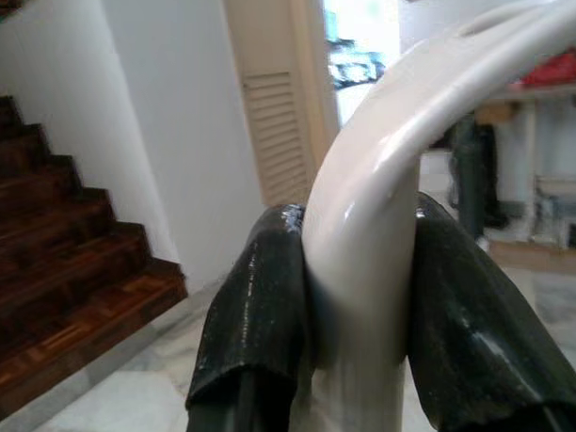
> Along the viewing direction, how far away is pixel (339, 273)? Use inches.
It's about 2.5 inches away.
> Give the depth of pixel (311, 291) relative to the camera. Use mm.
70 millimeters or so.
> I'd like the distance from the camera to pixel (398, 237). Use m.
The depth is 0.062 meters.
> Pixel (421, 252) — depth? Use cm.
Maybe 6.6 centimeters.
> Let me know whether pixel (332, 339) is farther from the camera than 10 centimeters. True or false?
False.
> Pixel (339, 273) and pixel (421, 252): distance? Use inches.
About 0.6 inches, straight-line.
